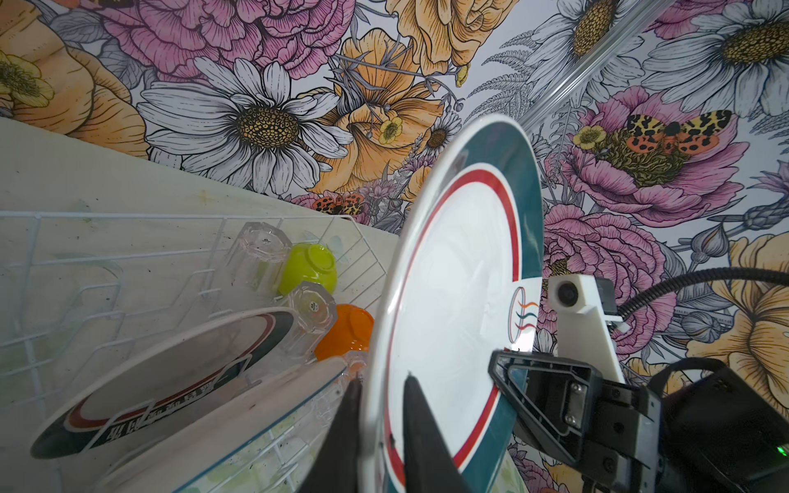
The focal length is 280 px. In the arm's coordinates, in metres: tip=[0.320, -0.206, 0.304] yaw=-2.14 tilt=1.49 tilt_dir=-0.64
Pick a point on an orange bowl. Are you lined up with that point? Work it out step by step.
Orange bowl: pixel (343, 333)
Spot straight below the gripper: (382, 397)
Offset right in the picture ≈ 0.110 m, ignoring height (the point only appears left of the landing spot because of the viewpoint)
Offset up in the picture ≈ 0.219 m
Picture right, in the arm's axes = (cos(yaw), sin(yaw)) = (cos(-2.14), sin(-2.14)) = (-0.539, -0.842)
Picture up, in the arm's axes = (-sin(yaw), cos(yaw)) = (0.842, -0.539)
Move = offset right × picture right + offset up × picture up = 0.110 × (-0.539, -0.842) + 0.219 × (0.842, -0.539) = (0.125, -0.211) m
Target = tip + move = (0.320, -0.206) + (0.125, -0.211) = (0.445, -0.417) m
Distance to move = √(0.125² + (-0.211)²) = 0.245 m
Lined up (within 0.02 m)? 0.245 ≥ 0.02, so no
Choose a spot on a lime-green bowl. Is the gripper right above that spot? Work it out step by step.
Lime-green bowl: pixel (309, 266)
Spot straight below the gripper: (382, 397)
Offset right in the picture ≈ 0.028 m, ignoring height (the point only appears left of the landing spot because of the viewpoint)
Offset up in the picture ≈ 0.289 m
Picture right, in the arm's axes = (cos(yaw), sin(yaw)) = (cos(-2.14), sin(-2.14)) = (-0.539, -0.842)
Picture up, in the arm's axes = (-sin(yaw), cos(yaw)) = (0.842, -0.539)
Move = offset right × picture right + offset up × picture up = 0.028 × (-0.539, -0.842) + 0.289 × (0.842, -0.539) = (0.228, -0.179) m
Target = tip + move = (0.320, -0.206) + (0.228, -0.179) = (0.548, -0.385) m
Distance to move = √(0.228² + (-0.179)²) = 0.290 m
Lined up (within 0.02 m)? 0.290 ≥ 0.02, so no
